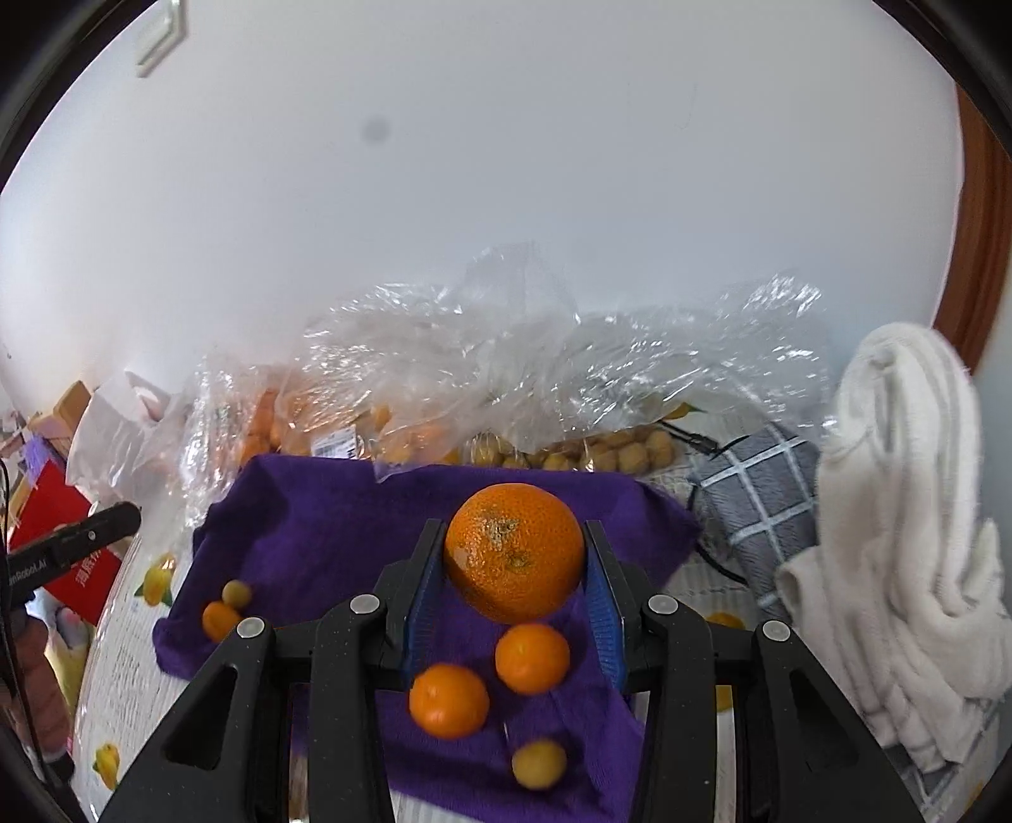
The span of the large orange from edge to edge is 4.0cm.
The z-distance from the camera to the large orange is 10.0cm.
From where the picture was taken, the yellowish fruit is about 13.4cm away.
Between the grey checked cloth at x=759, y=494 and the yellowish fruit at x=539, y=765, the distance is 19.8cm.
